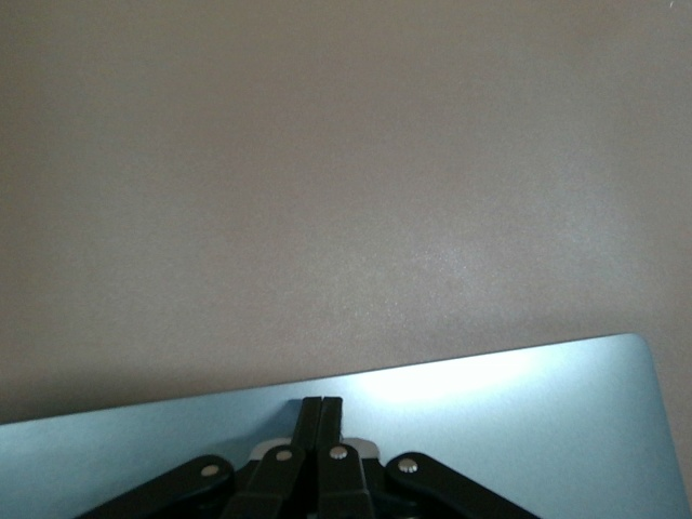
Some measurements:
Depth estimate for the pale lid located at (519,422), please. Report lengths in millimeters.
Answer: In camera coordinates, the pale lid located at (519,422) has a depth of 188 millimetres.
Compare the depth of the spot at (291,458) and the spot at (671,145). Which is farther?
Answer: For the spot at (291,458) versus the spot at (671,145), the deeper object is the spot at (671,145).
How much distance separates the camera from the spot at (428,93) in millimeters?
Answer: Relative to the camera, the spot at (428,93) sits at a depth of 219 millimetres.
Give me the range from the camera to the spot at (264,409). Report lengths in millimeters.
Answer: As far as I can tell, the spot at (264,409) is 174 millimetres from the camera.
